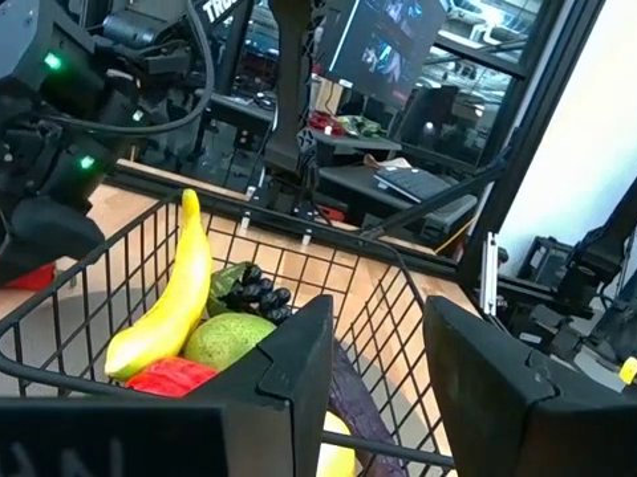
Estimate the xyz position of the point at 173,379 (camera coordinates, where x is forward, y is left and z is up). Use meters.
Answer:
(0.253, 0.084, -0.082)

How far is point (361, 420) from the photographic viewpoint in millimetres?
295

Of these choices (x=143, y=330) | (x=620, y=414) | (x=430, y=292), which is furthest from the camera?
(x=430, y=292)

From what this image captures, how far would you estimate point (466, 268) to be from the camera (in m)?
0.812

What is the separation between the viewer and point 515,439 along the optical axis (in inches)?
2.32

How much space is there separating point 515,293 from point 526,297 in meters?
0.021

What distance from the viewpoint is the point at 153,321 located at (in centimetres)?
29.0

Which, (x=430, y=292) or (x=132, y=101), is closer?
(x=132, y=101)

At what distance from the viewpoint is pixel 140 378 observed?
0.251 meters

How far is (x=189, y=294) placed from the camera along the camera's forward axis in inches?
12.58

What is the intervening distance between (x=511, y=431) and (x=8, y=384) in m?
0.344

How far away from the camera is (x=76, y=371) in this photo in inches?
12.82

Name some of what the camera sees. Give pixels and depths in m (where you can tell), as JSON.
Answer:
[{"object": "yellow banana", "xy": [171, 298], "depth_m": 0.313}, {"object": "green pear", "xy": [224, 341], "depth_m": 0.314}, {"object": "black wire basket", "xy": [112, 286]}]

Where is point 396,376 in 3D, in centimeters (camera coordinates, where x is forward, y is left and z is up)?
(44.9, -8.3, -14.7)

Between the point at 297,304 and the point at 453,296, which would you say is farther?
the point at 453,296

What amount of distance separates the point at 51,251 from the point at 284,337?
0.344 meters

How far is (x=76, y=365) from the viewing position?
0.331 metres
